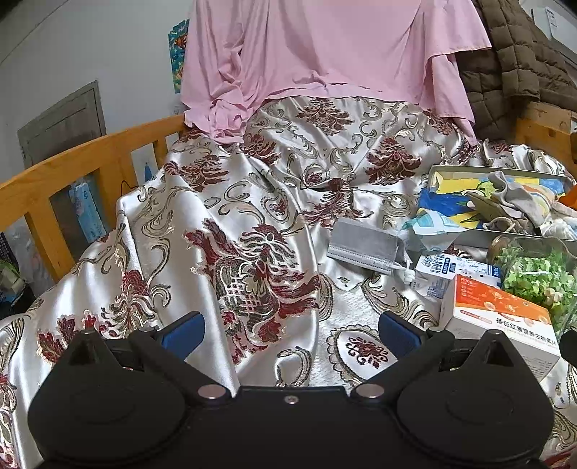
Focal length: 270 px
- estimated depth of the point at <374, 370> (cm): 17.9
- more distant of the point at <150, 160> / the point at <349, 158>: point at <150, 160>
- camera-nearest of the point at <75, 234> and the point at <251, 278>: point at <251, 278>
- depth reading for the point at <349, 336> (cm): 22.3
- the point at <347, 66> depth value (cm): 87.3
